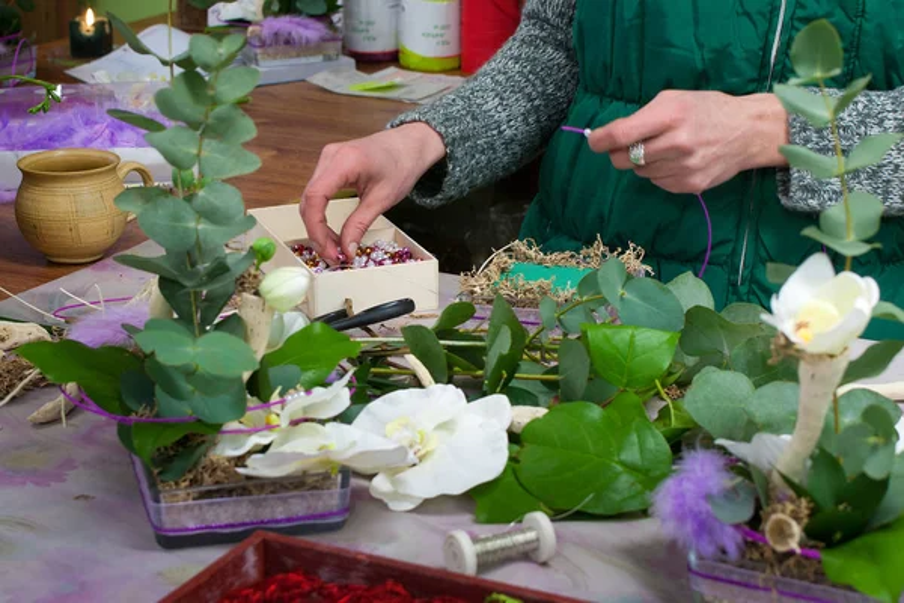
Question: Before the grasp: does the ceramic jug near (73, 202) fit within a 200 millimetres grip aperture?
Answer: Yes

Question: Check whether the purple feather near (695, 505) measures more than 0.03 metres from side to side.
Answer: Yes

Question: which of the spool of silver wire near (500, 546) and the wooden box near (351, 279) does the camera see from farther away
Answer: The wooden box

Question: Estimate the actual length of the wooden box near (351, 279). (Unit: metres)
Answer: 0.146 metres

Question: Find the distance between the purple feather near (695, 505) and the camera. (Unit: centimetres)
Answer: 83.9 centimetres

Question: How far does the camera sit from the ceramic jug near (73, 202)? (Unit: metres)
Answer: 1.323 metres

